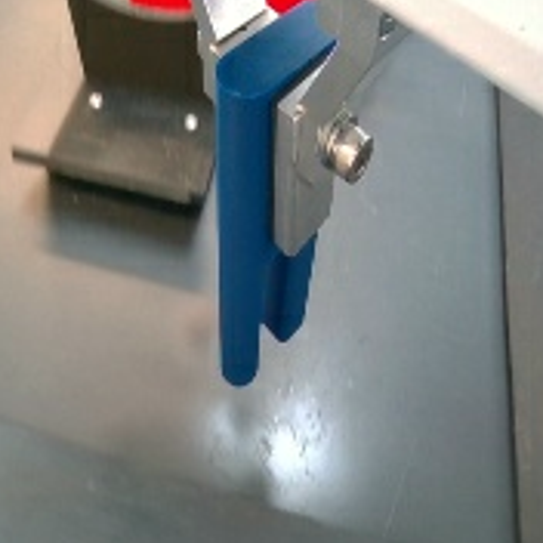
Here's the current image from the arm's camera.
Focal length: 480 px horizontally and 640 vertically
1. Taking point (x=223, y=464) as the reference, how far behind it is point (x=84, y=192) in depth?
7.8 centimeters
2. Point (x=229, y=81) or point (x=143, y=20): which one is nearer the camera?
Point (x=229, y=81)
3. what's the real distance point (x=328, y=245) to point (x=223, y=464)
13.3 centimeters
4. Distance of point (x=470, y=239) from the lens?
33.9 centimeters
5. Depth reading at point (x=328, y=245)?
33.0 centimeters
